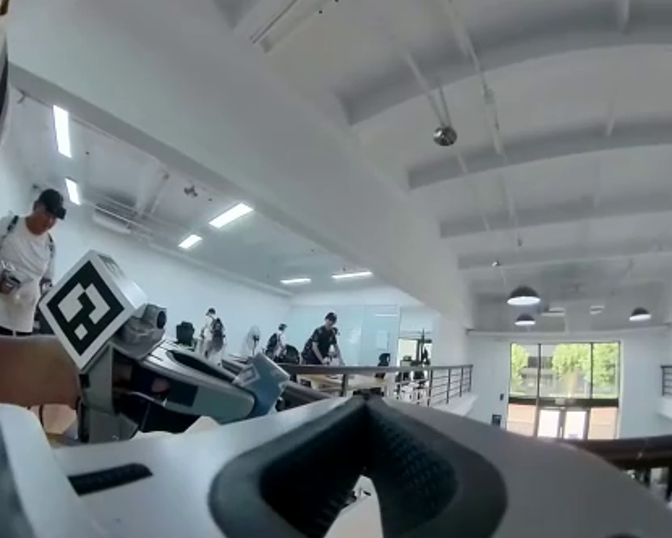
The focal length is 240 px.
So how far away from us is point (293, 166) in this picture?

6.8 feet

So how far away from us is point (391, 145) in this picture?

10.0 feet

So how far away from us is point (310, 161) in this picture?

7.2 feet

So how far away from us is point (561, 284) in this picture?

14.6 feet

So how far away from us is point (381, 198) in this picture?

10.2 feet

So how far away from us is point (425, 256) in this picture?

13.1 feet

Estimate how far from the lens point (452, 164) is.

10.2 feet

Could you work out the distance between point (561, 284) and point (425, 256)?

12.8 feet

